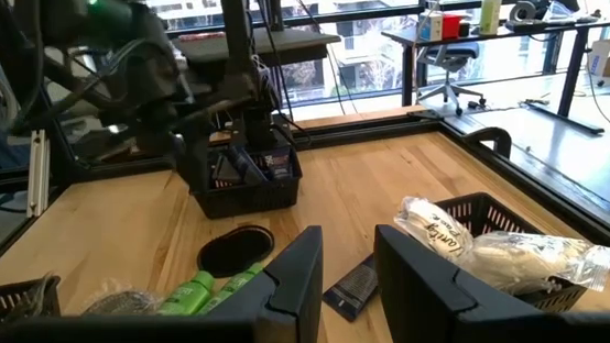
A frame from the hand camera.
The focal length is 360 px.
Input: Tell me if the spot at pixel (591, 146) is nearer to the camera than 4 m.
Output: Yes.
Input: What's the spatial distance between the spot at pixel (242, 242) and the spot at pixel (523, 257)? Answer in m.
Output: 0.31 m.
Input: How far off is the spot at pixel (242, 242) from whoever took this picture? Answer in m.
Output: 0.45 m.
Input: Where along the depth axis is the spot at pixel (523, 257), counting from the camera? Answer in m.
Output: 0.27 m.
